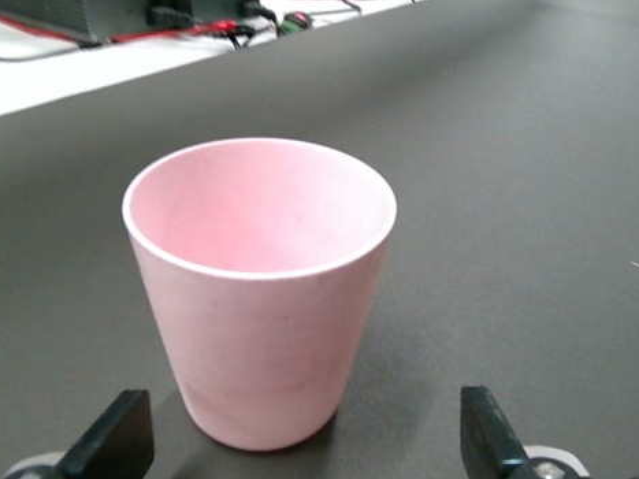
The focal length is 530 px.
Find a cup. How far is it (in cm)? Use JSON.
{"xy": [260, 234], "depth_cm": 18.9}
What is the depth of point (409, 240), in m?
0.285
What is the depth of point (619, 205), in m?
0.337
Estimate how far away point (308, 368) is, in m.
0.148
